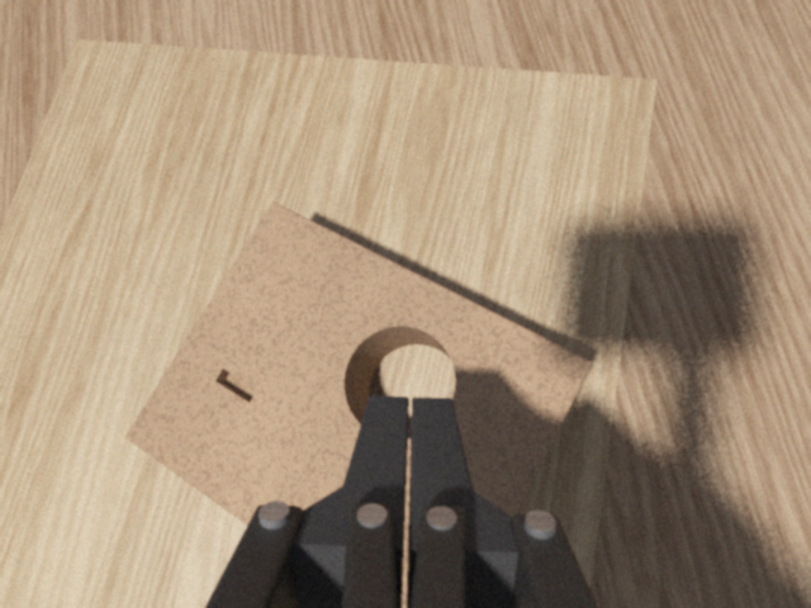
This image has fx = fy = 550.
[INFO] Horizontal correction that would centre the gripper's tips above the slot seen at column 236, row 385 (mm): 72
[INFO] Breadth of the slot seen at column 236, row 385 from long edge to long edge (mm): 5
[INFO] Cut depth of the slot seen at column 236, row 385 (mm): 6
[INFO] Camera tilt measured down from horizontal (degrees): 72
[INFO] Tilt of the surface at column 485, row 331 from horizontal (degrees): 0
